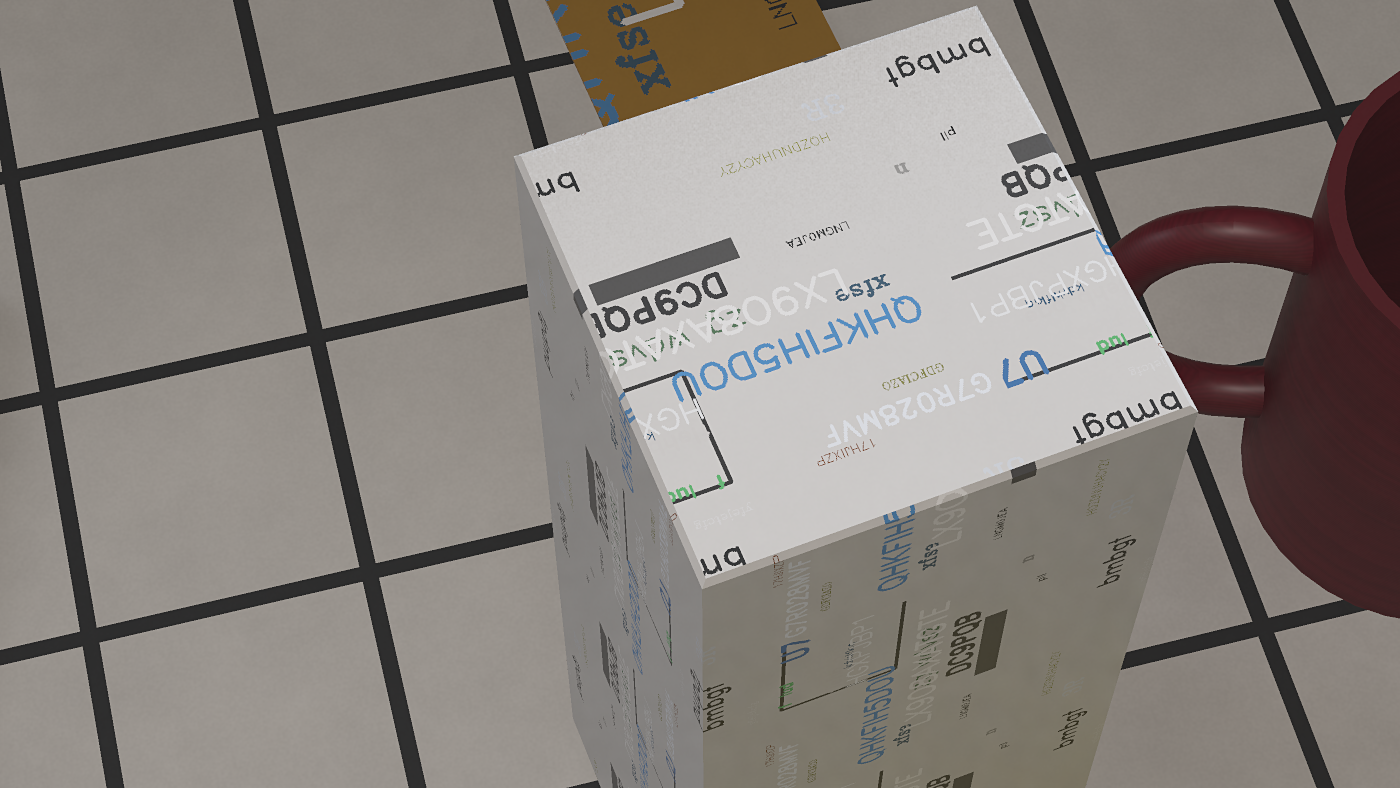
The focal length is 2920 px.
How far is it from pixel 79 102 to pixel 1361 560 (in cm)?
28.0

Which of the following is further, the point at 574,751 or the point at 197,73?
the point at 197,73

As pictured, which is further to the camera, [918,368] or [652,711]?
[652,711]

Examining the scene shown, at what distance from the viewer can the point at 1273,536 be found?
565 mm

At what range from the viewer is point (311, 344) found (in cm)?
58.8

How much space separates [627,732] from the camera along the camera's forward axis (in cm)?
47.3

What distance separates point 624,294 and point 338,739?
199 millimetres

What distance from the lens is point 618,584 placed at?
42.4 centimetres

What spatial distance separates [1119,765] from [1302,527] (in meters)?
0.06

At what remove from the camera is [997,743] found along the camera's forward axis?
1.445ft

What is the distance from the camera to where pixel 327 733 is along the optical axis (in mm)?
547

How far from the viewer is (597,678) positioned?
0.49 m

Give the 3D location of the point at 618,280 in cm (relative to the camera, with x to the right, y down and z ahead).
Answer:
(-1.0, -1.4, 37.3)

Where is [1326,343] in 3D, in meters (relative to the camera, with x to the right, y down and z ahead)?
(0.109, -0.009, 0.507)

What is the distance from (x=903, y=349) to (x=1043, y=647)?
0.215 feet

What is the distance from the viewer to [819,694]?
0.40 m
